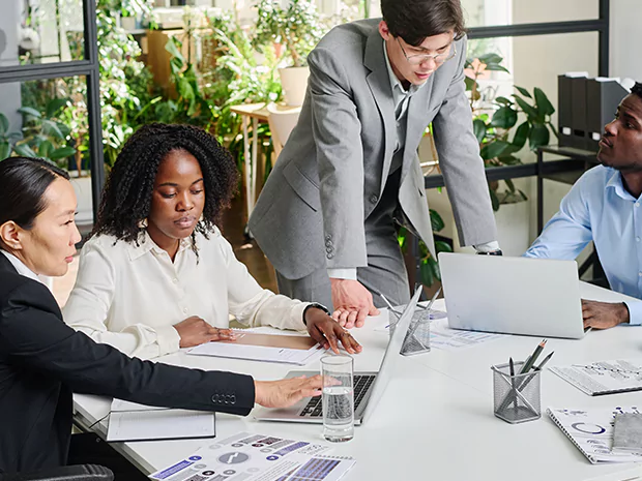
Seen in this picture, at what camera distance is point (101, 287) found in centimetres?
228

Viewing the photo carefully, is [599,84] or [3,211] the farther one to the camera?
[599,84]

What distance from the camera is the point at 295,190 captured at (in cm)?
270

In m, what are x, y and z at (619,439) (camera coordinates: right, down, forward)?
(0.48, 0.32, 1.69)

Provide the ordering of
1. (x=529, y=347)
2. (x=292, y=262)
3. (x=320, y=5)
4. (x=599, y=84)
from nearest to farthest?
(x=529, y=347)
(x=292, y=262)
(x=599, y=84)
(x=320, y=5)

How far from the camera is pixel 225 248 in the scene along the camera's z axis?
2498 mm

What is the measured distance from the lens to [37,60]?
136 inches

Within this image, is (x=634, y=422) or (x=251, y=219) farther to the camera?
(x=251, y=219)

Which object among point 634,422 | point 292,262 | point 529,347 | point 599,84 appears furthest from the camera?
point 599,84

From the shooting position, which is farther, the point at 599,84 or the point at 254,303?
the point at 599,84

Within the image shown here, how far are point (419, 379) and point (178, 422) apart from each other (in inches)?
19.5

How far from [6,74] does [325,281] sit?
1360 mm

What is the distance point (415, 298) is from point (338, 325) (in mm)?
269

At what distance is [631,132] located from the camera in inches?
101

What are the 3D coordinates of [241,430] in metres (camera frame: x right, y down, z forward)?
(-0.13, 0.32, 1.78)

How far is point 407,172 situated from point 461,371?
759mm

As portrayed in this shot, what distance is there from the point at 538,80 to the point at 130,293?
2.75 metres

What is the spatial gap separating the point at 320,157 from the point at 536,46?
233 cm

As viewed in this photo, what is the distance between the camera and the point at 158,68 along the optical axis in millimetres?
6824

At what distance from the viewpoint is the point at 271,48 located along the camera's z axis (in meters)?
6.10

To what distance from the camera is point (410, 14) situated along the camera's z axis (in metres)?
2.25

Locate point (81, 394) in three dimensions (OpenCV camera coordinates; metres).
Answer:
(-0.45, 0.29, 1.97)

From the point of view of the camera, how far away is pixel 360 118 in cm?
252
